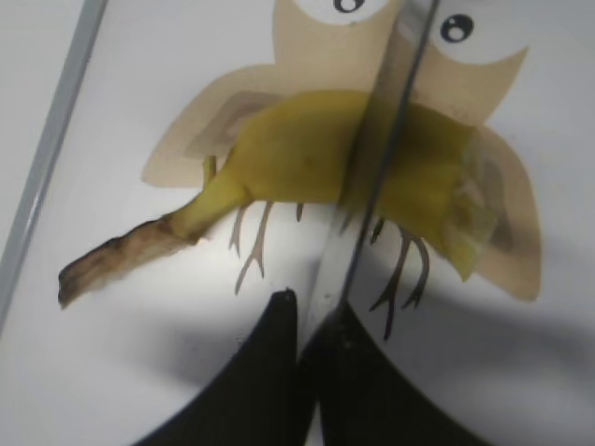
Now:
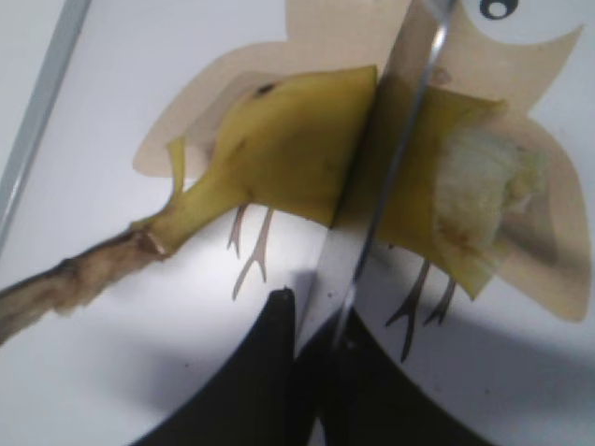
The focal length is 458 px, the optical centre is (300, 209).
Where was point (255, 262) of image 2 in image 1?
[254, 260]
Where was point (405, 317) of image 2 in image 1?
[386, 303]
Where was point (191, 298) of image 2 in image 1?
[199, 293]
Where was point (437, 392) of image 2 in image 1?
[414, 366]
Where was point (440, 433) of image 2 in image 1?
on the gripper
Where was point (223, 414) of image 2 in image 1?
on the gripper
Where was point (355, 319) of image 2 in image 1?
on the gripper
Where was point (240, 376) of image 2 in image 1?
on the gripper
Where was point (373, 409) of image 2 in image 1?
on the gripper
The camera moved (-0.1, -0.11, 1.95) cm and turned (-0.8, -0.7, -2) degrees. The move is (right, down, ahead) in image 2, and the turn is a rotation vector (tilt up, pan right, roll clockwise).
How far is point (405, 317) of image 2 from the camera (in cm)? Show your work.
Match in image 1: (386, 303)
Lens distortion: small
With the camera's turn undone = (386, 303) rotated by (0.8, 0.7, 2) degrees = (388, 300)
Disparity in x = 388 - 405 = -17 px
Pixels from centre = 388 - 300 = 88 px
Depth = (focal length * move right - pixels from centre * move ahead) / disparity = (458 * (-0.1) - 88 * 1.95) / (-17) = (-45.8 - 171.6) / (-17) = -217.4 / (-17) = 12.8 cm
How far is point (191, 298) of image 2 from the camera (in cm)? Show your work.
Match in image 1: (199, 293)
Lens distortion: small
With the camera's turn undone = (199, 293) rotated by (0.8, 0.7, 2) degrees = (202, 283)
Disparity in y = 283 - 298 = -15 px
Pixels from centre = 283 - 209 = 74 px
Depth = (focal length * move down - pixels from centre * move ahead) / disparity = (458 * (-0.11) - 74 * 1.95) / (-15) = (-50.38 - 144.3) / (-15) = -194.68 / (-15) = 13.0 cm
